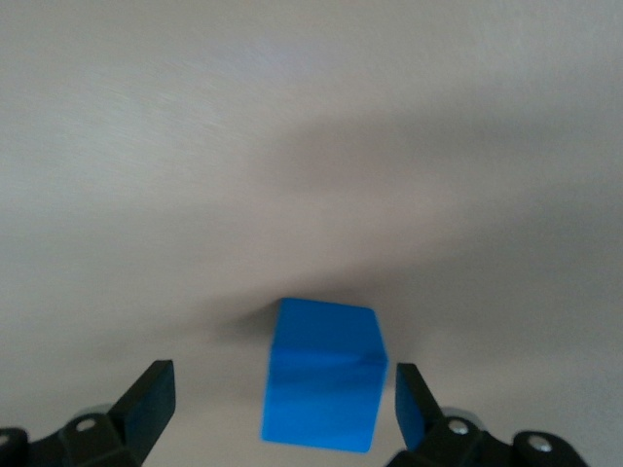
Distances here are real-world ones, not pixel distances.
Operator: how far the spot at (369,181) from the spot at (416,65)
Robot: Straight-line distance, the spot at (369,181) to the spot at (416,65): 0.055 meters.
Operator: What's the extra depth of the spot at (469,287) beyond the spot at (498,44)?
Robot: Along the depth axis, the spot at (469,287) lies beyond the spot at (498,44) by 0.033 meters.
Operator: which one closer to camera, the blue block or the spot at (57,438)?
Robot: For the blue block versus the spot at (57,438), closer to the camera is the spot at (57,438).
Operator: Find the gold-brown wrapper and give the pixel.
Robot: This photo doesn't show any gold-brown wrapper.
